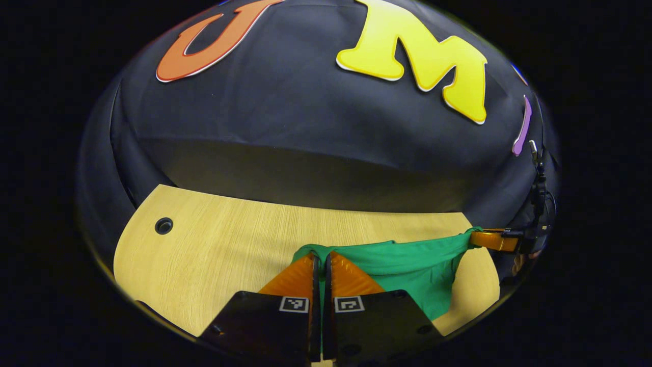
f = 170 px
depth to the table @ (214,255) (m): 0.263
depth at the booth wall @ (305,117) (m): 0.247
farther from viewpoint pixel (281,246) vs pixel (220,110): pixel (281,246)
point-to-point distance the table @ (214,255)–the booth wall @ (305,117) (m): 0.364
